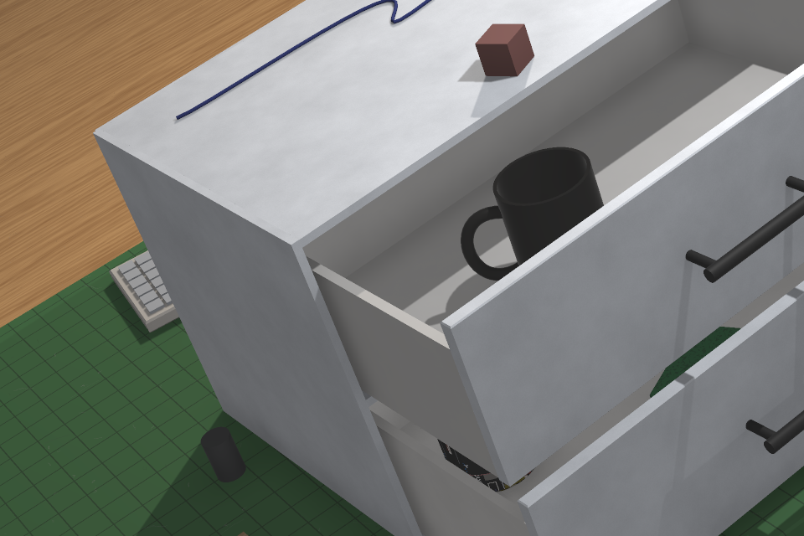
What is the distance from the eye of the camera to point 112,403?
1.83 m

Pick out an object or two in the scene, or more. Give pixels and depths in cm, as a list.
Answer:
- block [504,49]: 144.3 cm

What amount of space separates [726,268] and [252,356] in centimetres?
44.8

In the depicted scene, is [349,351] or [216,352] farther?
[216,352]

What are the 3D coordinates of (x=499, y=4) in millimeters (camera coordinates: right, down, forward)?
(79, -212, 1560)

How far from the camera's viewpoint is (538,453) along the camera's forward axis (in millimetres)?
1311

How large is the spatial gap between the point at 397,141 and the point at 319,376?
0.19 metres

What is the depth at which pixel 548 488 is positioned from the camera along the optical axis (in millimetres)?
1309

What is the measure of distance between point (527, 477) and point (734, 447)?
0.20 m

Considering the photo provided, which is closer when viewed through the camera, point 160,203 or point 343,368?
point 343,368

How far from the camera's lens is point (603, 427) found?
1.56m

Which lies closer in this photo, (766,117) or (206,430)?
(766,117)

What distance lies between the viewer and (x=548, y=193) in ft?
4.85

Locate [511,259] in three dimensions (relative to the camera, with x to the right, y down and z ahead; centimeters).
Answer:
(8.6, -0.7, 152.6)

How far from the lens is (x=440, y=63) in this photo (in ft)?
4.95

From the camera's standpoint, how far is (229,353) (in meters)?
1.64

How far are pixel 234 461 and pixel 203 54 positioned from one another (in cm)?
281.9

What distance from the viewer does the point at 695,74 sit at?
166.7 centimetres
